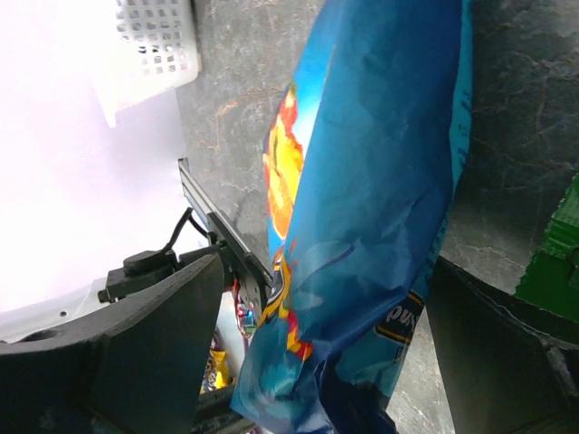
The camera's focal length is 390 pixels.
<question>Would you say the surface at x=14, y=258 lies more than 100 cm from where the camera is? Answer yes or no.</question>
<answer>no</answer>
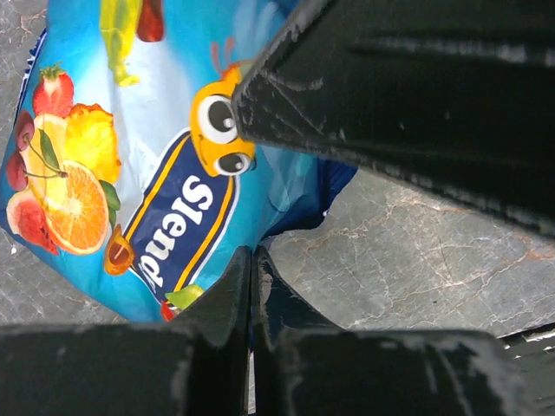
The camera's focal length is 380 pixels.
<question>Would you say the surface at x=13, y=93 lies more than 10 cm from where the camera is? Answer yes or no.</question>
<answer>yes</answer>
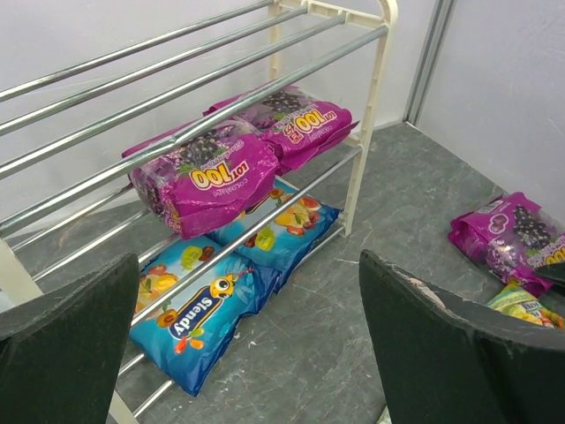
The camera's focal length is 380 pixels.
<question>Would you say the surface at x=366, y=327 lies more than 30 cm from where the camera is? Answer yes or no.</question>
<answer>yes</answer>
